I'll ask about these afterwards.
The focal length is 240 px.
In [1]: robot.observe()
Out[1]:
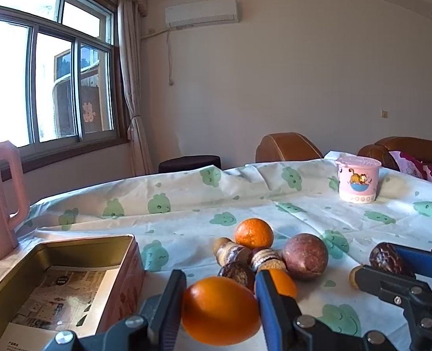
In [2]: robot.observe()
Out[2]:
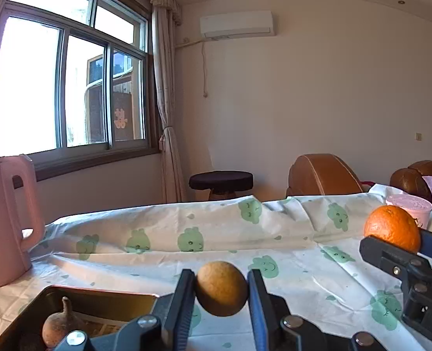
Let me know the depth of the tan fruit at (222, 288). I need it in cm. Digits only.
9.6
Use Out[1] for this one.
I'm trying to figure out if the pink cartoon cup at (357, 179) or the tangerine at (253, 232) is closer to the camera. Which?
tangerine
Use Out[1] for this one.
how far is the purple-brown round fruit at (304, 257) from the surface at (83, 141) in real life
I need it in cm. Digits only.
192.5
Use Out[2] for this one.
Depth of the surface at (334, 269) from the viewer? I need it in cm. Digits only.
29.0
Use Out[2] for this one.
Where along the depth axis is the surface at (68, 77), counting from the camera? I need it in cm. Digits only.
130.7
